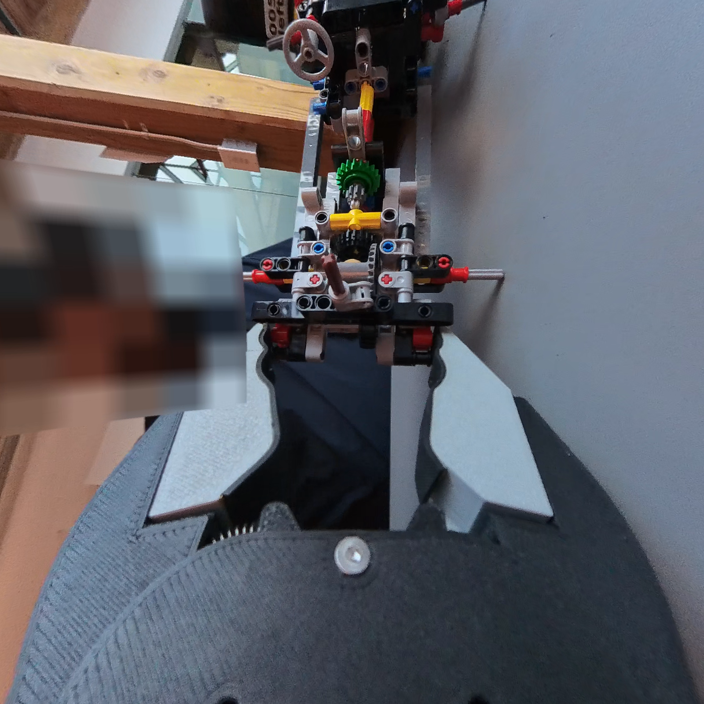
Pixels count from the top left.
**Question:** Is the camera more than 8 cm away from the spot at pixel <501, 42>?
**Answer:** Yes

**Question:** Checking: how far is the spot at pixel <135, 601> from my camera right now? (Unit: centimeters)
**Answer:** 4.5 cm

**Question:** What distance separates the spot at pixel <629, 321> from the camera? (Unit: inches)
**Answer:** 3.0 in

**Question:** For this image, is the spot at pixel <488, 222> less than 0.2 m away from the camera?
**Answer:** Yes

